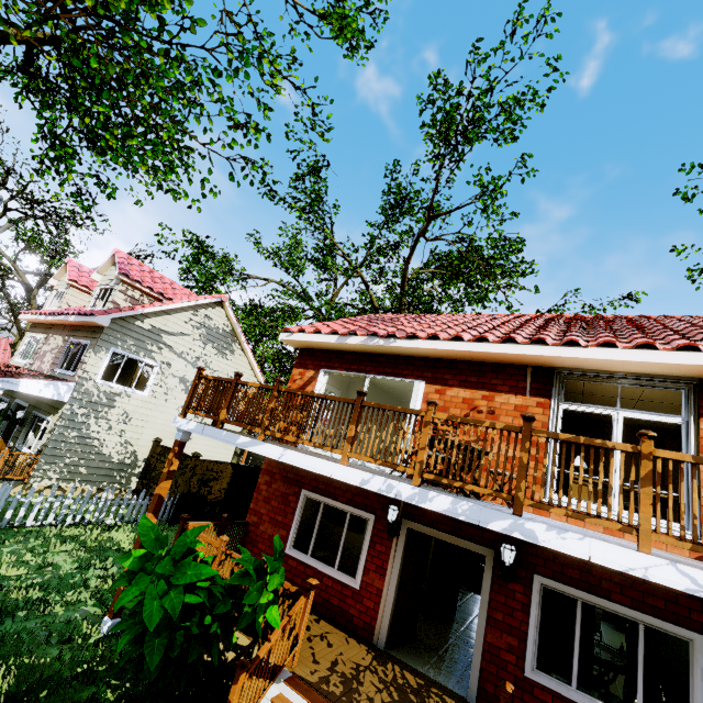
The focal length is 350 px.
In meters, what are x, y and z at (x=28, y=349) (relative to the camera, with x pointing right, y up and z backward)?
(-16.02, 0.08, -17.41)

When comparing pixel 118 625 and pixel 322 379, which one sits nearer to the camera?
pixel 118 625

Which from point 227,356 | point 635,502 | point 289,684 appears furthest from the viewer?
point 227,356

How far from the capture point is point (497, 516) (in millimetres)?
3758

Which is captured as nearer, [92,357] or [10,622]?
[10,622]

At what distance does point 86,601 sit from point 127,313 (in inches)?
389

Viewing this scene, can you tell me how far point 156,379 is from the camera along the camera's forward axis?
1491 cm

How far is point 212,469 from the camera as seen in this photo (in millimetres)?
13922

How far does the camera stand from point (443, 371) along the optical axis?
25.7ft

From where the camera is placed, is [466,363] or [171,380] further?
[171,380]

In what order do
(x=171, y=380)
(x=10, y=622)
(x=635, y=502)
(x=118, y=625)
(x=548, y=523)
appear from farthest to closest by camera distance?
1. (x=171, y=380)
2. (x=635, y=502)
3. (x=10, y=622)
4. (x=118, y=625)
5. (x=548, y=523)

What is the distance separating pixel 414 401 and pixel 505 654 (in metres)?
4.48

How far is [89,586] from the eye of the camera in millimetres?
7301

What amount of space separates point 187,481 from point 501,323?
12015 millimetres

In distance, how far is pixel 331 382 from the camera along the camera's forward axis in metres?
11.6

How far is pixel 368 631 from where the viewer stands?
6.68 metres

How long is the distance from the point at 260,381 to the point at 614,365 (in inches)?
652

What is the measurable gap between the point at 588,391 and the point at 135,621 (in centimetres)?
912

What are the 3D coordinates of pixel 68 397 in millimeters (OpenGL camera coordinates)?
(-9977, -1608, -12398)

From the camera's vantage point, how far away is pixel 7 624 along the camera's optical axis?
18.8ft

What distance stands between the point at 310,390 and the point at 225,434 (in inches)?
138

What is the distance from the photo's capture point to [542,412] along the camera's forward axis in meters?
6.59

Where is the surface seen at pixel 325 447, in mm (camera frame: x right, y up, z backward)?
(-382, -1422, -5199)
